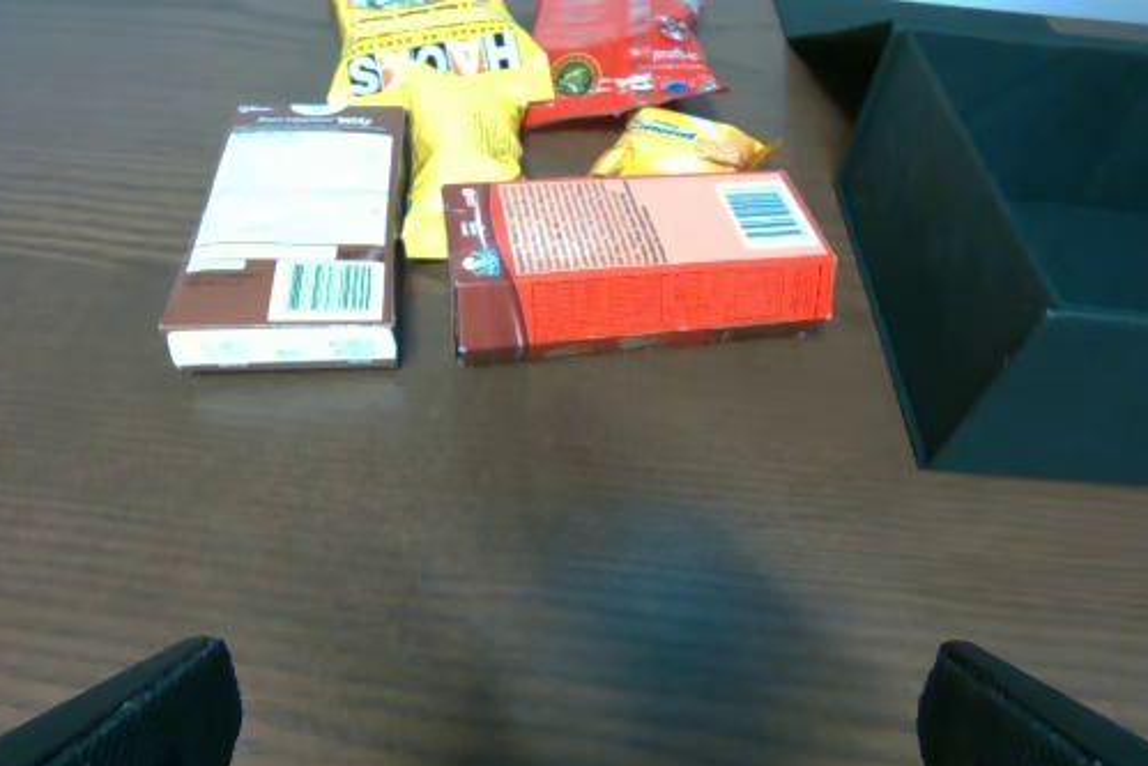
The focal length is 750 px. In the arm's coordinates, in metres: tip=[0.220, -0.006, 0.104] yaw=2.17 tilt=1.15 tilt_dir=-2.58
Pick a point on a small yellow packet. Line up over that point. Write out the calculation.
Small yellow packet: pixel (463, 113)
Going straight down, the gripper lands: below the picture
Offset right in the picture ≈ -0.043 m
Offset up in the picture ≈ 0.277 m
Picture right, in the arm's axes = (cos(yaw), sin(yaw)) = (cos(2.17), sin(2.17)) = (-0.564, 0.826)
Picture up, in the arm's axes = (-sin(yaw), cos(yaw)) = (-0.826, -0.564)
Move = offset right * picture right + offset up * picture up = -0.043 * (-0.564, 0.826) + 0.277 * (-0.826, -0.564) = (-0.205, -0.192) m
Target = tip + move = (0.220, -0.006) + (-0.205, -0.192) = (0.015, -0.198) m
Distance to move = sqrt((-0.205)^2 + (-0.192)^2) = 0.281 m
Already lined up (within 0.02 m)? 0.281 >= 0.02, so no
